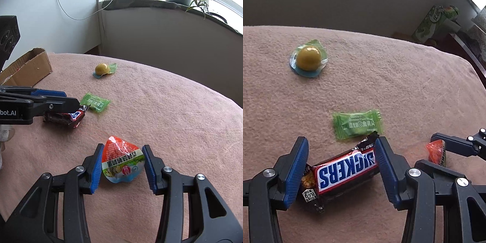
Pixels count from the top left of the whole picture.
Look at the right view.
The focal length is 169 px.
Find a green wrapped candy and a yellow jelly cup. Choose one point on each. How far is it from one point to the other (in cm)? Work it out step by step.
Green wrapped candy: at (357, 125), depth ≈ 15.0 cm
Yellow jelly cup: at (309, 58), depth ≈ 16.0 cm
Difference across the image ≈ 7.8 cm
Depth difference = 16.0 - 15.0 = 1.0 cm
Total distance = sqrt(difference across the image^2 + depth difference^2) = sqrt(7.8^2 + 1.0^2) = 7.9 cm
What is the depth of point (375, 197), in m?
0.122
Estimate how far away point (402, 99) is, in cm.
19.6
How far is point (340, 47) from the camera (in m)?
0.208
